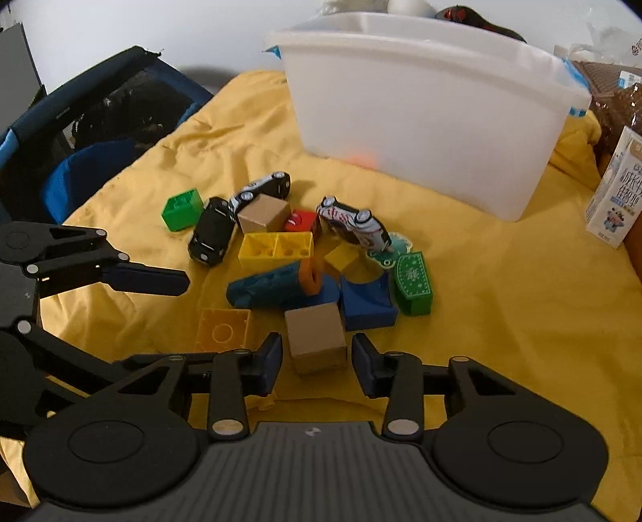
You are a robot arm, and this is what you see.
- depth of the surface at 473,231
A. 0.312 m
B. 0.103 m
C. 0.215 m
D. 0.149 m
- C.
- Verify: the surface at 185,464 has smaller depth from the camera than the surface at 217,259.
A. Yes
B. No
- A.
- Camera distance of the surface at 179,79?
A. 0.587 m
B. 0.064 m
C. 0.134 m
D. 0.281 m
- A.
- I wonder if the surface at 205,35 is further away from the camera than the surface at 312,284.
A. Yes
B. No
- A.
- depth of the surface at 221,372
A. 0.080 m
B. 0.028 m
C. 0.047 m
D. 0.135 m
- A.
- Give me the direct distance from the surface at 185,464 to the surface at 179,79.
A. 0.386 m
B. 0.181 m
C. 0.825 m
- C.
